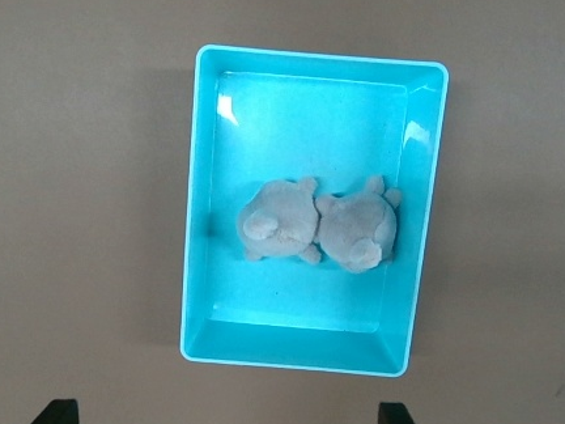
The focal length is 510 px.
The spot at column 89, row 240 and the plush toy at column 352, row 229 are 31.8 centimetres apart.
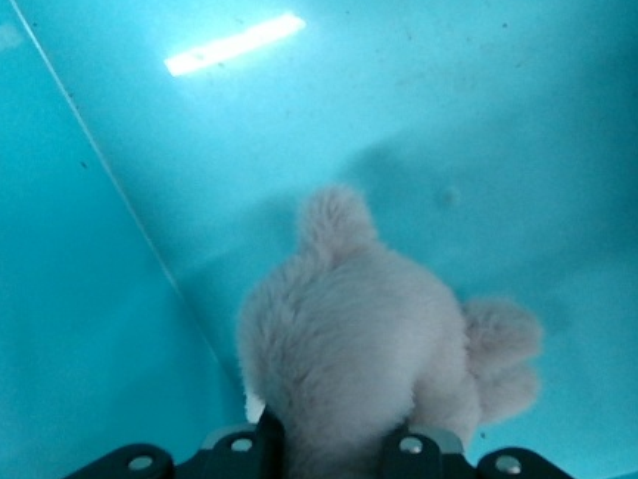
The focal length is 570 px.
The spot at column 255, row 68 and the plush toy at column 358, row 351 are 10.3 centimetres apart.
